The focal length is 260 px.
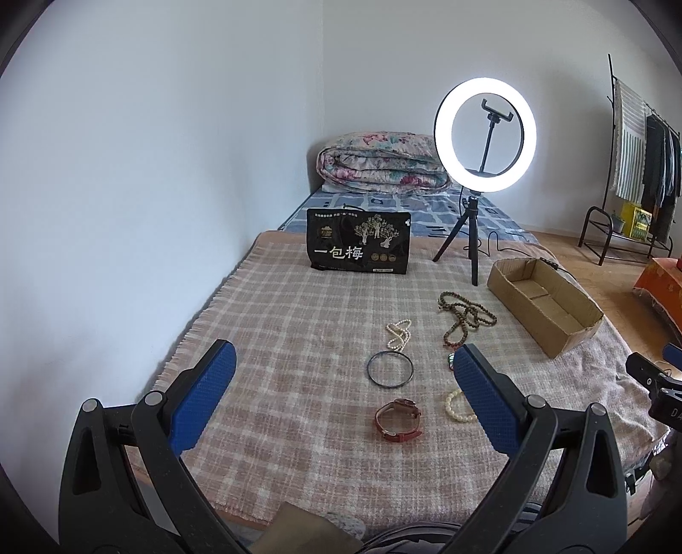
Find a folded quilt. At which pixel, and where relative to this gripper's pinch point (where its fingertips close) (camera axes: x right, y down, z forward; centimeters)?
(384,164), offset (21.8, -57.0, 113.3)

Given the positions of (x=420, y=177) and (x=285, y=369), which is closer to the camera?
(x=285, y=369)

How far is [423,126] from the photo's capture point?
5.018 feet

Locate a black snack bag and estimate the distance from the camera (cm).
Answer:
(358,241), 59.4 cm

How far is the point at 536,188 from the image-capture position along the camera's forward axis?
5.205ft

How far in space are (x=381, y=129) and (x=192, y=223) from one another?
1513 millimetres

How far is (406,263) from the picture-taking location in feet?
1.940

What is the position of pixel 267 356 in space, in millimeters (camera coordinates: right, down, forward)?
(-120, 141, 396)

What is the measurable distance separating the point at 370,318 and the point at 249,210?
47.3 cm

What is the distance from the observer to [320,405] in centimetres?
32.2

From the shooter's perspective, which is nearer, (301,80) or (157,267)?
(157,267)

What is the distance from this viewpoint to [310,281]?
1.912ft

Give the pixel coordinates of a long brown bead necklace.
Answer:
(467, 318)

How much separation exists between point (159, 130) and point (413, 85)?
1.648 metres

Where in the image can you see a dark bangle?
[390,369]

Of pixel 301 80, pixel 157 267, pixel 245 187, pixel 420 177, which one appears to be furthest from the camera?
pixel 420 177

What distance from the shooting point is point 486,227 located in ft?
2.991

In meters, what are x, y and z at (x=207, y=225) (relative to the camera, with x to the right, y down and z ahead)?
(-0.293, -0.095, 0.515)

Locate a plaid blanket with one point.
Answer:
(299, 341)

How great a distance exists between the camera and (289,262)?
0.660 meters

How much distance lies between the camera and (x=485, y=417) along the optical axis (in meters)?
0.075

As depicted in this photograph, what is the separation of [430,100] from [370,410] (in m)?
1.808

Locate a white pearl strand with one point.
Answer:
(399, 335)
